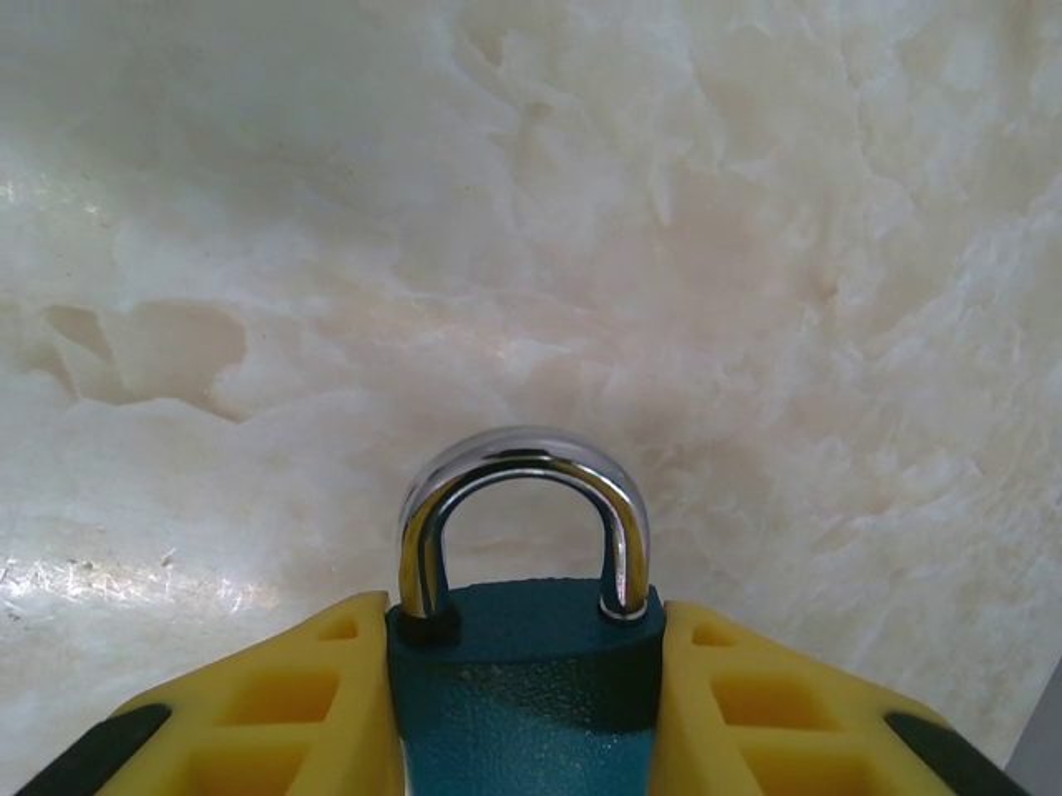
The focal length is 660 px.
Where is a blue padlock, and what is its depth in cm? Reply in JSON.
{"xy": [525, 680], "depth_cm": 7.8}
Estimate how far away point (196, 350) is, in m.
0.153
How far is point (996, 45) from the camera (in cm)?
24.5
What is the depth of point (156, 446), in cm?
15.5
